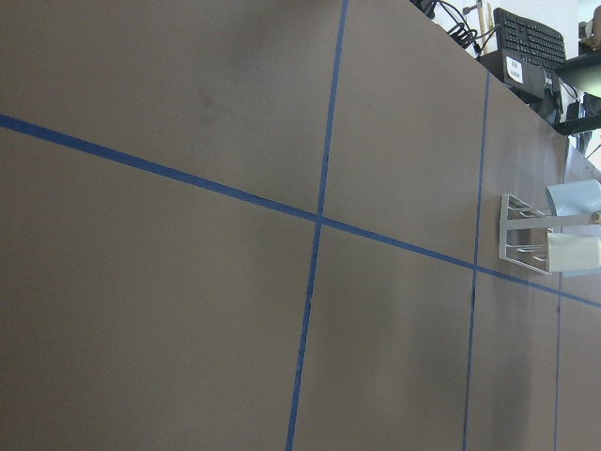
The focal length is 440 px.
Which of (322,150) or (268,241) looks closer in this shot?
(268,241)

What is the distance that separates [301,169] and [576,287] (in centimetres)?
94.6

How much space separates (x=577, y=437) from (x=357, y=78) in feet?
3.482

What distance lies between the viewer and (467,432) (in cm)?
75.9

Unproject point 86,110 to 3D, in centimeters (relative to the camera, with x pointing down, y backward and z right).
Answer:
(-10.5, -39.0, -19.1)

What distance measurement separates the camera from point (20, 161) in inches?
13.97

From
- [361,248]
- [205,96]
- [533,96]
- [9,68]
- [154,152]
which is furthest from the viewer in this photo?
[533,96]

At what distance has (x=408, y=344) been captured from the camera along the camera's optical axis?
2.194ft

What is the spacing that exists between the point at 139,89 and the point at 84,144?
3.06 inches

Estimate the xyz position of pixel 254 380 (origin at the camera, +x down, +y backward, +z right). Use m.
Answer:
(0.169, -0.486, -0.052)

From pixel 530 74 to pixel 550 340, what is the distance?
655 millimetres

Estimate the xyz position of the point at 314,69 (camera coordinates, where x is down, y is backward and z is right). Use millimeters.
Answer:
(-208, -571, 17)

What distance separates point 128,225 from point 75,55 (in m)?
0.157

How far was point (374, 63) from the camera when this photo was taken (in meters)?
0.649

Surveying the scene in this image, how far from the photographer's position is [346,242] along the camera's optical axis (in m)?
0.592

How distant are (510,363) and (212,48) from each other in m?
0.801

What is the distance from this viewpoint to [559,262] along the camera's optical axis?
2.595 feet

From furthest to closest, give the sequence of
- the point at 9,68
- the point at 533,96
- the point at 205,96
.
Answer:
1. the point at 533,96
2. the point at 205,96
3. the point at 9,68

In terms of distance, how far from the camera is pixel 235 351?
0.474 m

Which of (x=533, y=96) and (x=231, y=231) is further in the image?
(x=533, y=96)

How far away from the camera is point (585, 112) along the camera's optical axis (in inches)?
57.16

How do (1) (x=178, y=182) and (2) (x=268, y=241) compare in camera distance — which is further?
(2) (x=268, y=241)

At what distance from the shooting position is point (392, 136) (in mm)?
670
